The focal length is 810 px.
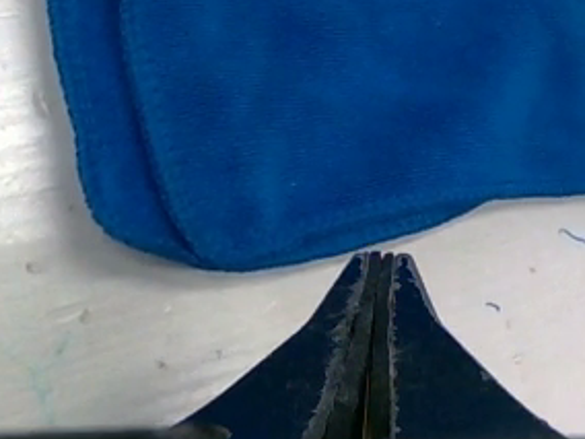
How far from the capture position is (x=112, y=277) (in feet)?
0.64

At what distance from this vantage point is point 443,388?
86 millimetres

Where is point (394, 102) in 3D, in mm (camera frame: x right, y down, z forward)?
(28, -32, 216)

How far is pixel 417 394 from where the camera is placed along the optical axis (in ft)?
0.28

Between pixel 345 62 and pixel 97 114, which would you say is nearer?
pixel 97 114

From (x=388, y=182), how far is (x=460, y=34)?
0.175 ft

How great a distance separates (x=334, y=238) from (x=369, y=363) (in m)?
0.11

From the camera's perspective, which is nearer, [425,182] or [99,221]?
[99,221]

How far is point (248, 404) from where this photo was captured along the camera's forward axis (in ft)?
0.28

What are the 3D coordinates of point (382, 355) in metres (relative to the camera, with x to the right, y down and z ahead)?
(0.011, 0.016, 0.098)

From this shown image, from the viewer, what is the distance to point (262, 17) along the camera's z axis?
204mm

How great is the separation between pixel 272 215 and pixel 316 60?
0.138 ft

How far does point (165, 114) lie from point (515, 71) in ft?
0.36

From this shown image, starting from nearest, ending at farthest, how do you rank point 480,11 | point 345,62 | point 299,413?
point 299,413, point 345,62, point 480,11

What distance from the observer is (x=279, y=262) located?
202mm

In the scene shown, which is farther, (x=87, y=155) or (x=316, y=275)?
(x=316, y=275)

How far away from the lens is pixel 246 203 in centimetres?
19.7

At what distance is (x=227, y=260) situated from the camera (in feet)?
0.64

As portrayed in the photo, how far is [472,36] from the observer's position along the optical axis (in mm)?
231

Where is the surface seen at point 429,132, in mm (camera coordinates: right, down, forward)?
(38, -24, 219)

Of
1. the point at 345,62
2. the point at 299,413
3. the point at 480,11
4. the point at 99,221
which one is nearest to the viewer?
the point at 299,413

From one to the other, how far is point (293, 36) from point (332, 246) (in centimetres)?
5.5
